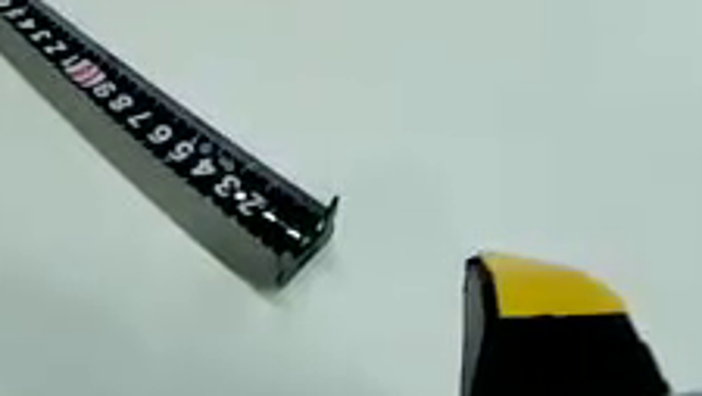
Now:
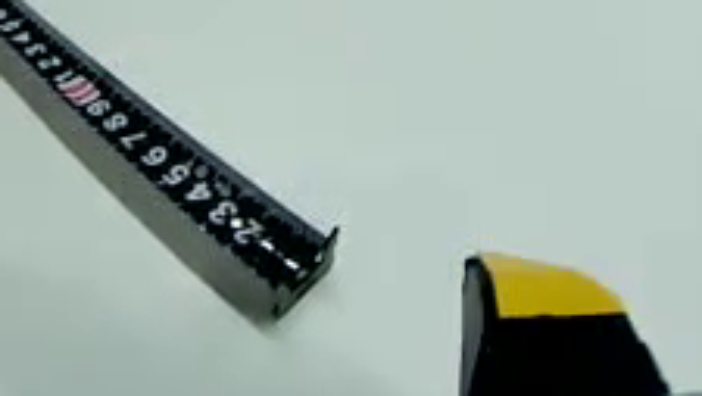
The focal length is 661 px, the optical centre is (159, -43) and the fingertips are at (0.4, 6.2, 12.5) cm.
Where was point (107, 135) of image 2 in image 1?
[113, 115]
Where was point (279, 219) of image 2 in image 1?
[281, 191]
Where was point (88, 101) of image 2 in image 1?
[94, 83]
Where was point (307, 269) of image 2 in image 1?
[309, 238]
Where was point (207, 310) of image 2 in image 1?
[210, 281]
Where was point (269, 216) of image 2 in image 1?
[272, 188]
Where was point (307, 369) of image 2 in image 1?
[308, 340]
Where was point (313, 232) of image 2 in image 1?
[314, 202]
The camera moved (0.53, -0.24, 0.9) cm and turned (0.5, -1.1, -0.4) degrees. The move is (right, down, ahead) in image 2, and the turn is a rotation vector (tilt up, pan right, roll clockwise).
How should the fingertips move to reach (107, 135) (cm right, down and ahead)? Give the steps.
In image 1: (113, 115)
Lens distortion: small
With the camera's turn undone = (113, 115) rotated by (-0.5, 1.1, 0.4) degrees = (125, 121)
Parallax in x = 125 - 107 = 18 px
Pixels from centre = 125 - 159 = -34 px
Depth = (focal length * move right - pixels from centre * move ahead) / parallax = (661 * 0.53 - (-34) * 0.9) / 18 = (350.33 - (-30.6)) / 18 = 380.93 / 18 = 21.2 cm
Right of the camera ~ -1.7 cm
Down from the camera ~ 5.9 cm
Offset = (right, down, depth) - fingertips = (-1.7, 5.9, 21.2) - (0.4, 6.2, 12.5) = (-2.1, -0.3, 8.7) cm
Between the fingers? no
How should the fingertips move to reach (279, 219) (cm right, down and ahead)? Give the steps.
In image 1: (281, 191)
Lens distortion: too large to triangulate
Depth by eye ~ 17.2 cm
Right of the camera ~ 3.4 cm
Down from the camera ~ 7.3 cm
Offset = (right, down, depth) - fingertips = (3.4, 7.3, 17.2) - (0.4, 6.2, 12.5) = (3.0, 1.1, 4.7) cm
Between the fingers? no
